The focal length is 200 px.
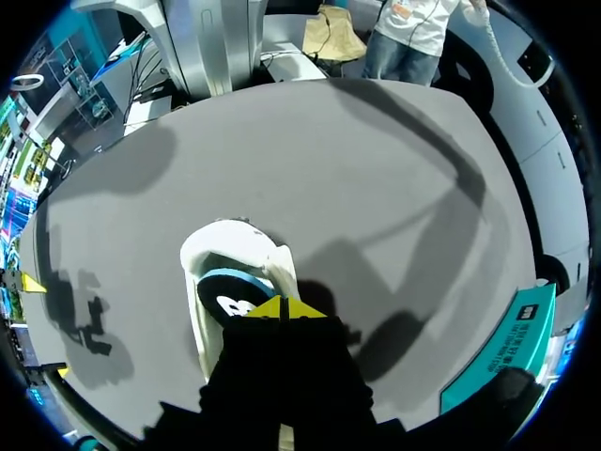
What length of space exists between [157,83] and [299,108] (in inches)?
30.86

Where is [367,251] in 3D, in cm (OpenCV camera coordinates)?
(8.8, 3.2, 22.5)

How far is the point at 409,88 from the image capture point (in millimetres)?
347

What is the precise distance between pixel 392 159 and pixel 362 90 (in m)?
0.17

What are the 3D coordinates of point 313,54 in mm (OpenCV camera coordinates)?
(131, -1148, 975)

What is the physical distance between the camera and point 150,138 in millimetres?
244

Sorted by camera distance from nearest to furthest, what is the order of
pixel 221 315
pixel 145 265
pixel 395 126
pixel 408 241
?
pixel 221 315
pixel 145 265
pixel 408 241
pixel 395 126

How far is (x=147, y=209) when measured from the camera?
0.699 ft

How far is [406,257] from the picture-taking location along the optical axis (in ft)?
0.74

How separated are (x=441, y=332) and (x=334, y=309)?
0.609 ft

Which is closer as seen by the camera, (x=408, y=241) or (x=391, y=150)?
(x=408, y=241)

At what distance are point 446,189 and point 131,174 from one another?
518 millimetres

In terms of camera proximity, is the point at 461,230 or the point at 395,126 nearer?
the point at 461,230

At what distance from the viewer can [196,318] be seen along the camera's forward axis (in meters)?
0.11

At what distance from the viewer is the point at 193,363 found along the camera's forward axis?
0.17 m

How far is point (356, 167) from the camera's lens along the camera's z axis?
0.26 meters

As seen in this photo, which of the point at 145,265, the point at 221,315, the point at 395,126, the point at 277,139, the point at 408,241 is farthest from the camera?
the point at 395,126

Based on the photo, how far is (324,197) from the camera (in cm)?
23.8

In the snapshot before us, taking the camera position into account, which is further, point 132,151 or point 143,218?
point 132,151

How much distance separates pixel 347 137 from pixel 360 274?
0.642ft

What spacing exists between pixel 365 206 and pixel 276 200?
11.2 cm

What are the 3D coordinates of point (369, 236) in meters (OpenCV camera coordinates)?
(0.092, 0.014, 0.230)

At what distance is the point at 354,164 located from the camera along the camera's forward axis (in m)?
0.26
